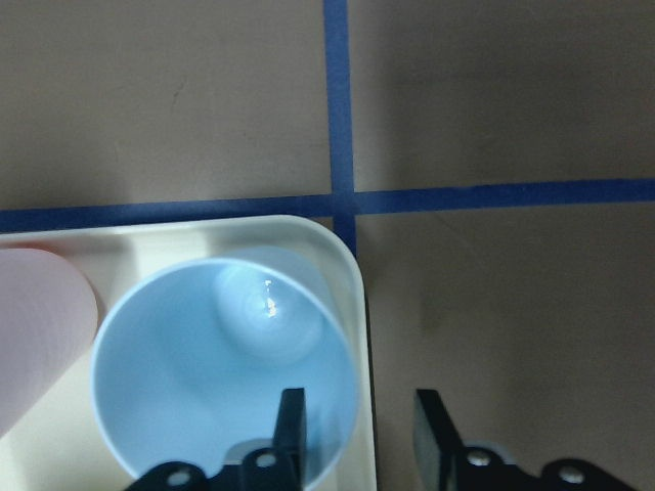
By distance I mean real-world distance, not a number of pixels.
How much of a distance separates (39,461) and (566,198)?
0.28 meters

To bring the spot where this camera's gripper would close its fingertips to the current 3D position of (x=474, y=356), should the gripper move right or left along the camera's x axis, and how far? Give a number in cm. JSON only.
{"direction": "right", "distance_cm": 5.4}

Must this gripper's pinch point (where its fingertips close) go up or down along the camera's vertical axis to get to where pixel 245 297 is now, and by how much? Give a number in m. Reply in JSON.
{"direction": "up", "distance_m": 0.036}

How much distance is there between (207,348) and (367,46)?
0.14 metres

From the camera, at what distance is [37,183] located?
0.21m

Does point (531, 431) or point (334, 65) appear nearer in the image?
point (334, 65)

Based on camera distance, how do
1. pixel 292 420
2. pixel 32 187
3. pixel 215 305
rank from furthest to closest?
1. pixel 32 187
2. pixel 215 305
3. pixel 292 420

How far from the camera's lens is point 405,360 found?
220 mm

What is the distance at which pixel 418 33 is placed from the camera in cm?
19.6

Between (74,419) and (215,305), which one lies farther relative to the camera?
(74,419)

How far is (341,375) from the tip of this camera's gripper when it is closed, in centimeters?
1.6

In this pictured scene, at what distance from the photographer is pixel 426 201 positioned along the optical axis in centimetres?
20.8

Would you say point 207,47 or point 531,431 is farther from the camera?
point 531,431

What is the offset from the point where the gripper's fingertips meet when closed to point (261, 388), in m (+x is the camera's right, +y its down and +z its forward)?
(-0.038, -0.004, 0.020)

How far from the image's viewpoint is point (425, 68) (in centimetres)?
19.9

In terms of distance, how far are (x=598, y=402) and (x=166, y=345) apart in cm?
19.3

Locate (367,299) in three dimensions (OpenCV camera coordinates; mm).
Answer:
(17, 24, 216)

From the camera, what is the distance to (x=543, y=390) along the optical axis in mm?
219

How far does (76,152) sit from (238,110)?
0.248 feet

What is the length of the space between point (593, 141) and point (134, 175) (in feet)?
0.65

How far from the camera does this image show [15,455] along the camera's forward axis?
0.23m

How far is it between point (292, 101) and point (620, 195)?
147 millimetres

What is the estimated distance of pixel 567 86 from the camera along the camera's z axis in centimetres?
19.7

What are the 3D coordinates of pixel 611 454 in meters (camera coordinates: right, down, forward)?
(0.133, 0.098, 0.223)

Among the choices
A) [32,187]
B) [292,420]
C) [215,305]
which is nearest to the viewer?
[292,420]

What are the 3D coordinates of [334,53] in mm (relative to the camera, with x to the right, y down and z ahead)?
(2, -81, 199)

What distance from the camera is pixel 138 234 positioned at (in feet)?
0.70
